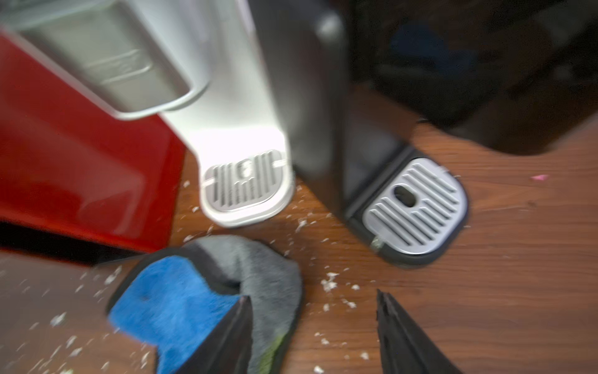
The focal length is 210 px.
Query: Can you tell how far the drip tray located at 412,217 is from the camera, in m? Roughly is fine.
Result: 0.21 m
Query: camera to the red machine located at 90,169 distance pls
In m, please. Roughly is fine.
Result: 0.20 m
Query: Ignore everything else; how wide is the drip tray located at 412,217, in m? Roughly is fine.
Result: 0.10 m
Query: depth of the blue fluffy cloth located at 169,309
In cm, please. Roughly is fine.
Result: 18 cm
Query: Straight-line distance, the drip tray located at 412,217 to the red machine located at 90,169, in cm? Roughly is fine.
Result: 31 cm
